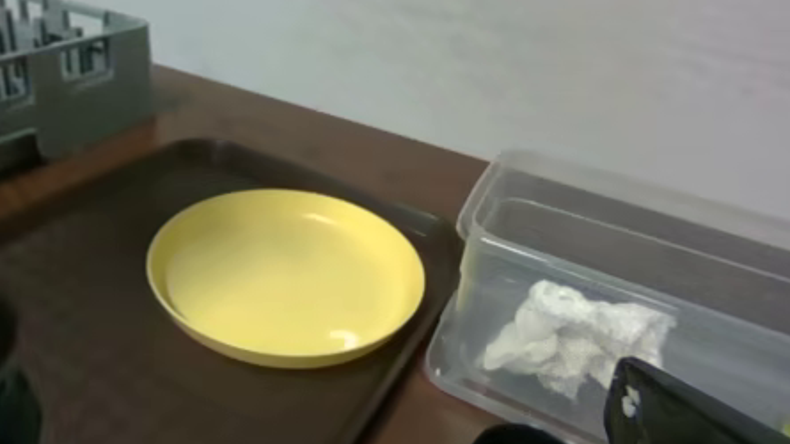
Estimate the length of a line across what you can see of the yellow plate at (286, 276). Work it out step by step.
Real span ≈ 18.1 cm
Edge pixels: (150, 278), (423, 278)
Apparent span = 423 - 150 = 273 px
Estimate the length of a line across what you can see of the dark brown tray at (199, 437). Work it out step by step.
Real span ≈ 24.4 cm
Edge pixels: (20, 332), (426, 332)
Apparent span = 426 - 20 = 406 px
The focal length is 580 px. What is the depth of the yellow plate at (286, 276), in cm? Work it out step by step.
Distance from the camera = focal length × real span / apparent span = 580 × 18.1 / 273 = 38.5 cm
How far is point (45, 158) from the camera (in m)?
0.523
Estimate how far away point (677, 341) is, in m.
0.258
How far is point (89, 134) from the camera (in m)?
0.563
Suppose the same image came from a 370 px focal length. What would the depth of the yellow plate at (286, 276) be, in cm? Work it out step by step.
Distance from the camera = focal length × real span / apparent span = 370 × 18.1 / 273 = 24.5 cm
